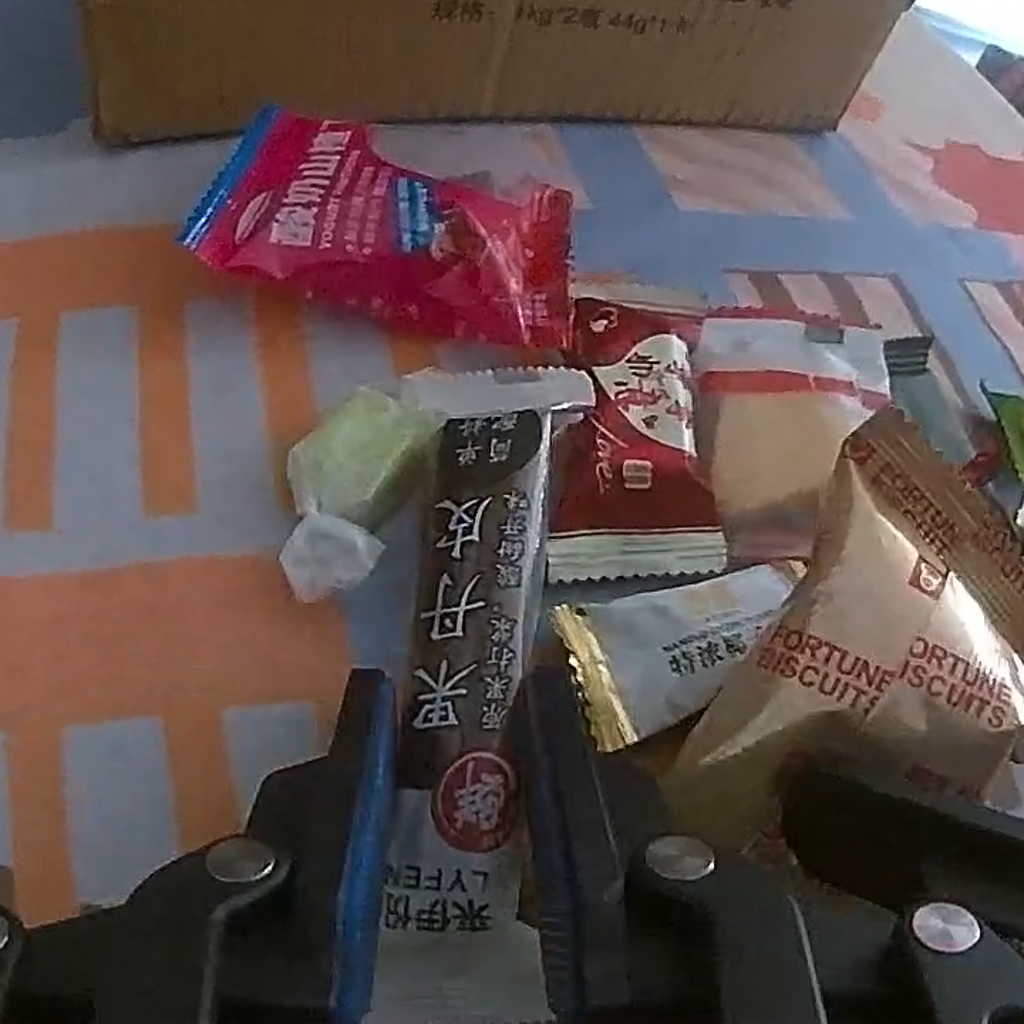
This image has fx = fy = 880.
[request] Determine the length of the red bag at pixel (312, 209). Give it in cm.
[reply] 7.3
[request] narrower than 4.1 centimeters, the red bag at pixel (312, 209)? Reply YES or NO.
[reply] YES
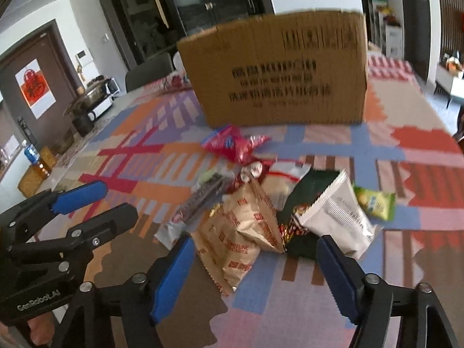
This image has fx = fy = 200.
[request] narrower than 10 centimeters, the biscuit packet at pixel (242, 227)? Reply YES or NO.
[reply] YES
